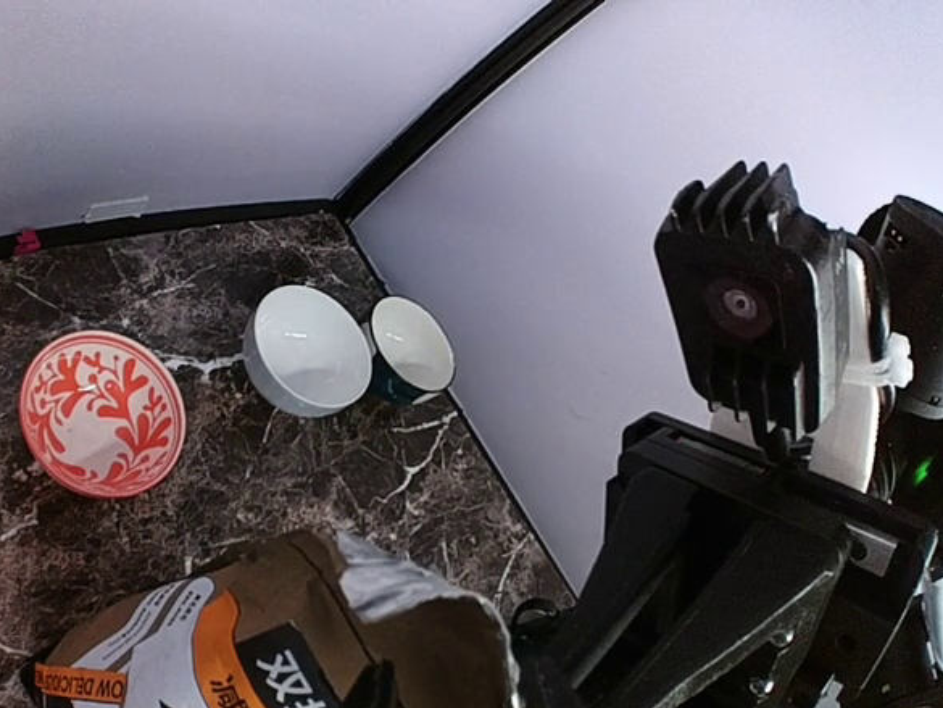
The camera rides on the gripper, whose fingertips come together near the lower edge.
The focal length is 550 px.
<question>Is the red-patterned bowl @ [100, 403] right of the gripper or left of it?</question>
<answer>left</answer>
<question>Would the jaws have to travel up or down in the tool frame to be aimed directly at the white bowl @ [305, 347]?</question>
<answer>down</answer>
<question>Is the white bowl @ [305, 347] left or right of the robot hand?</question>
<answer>left</answer>
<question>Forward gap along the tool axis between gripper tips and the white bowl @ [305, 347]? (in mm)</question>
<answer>398 millimeters</answer>
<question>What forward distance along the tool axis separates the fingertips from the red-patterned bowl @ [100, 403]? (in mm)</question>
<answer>241 millimeters</answer>
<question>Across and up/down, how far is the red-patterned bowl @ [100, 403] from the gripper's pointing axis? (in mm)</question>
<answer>left: 248 millimeters, down: 60 millimeters</answer>
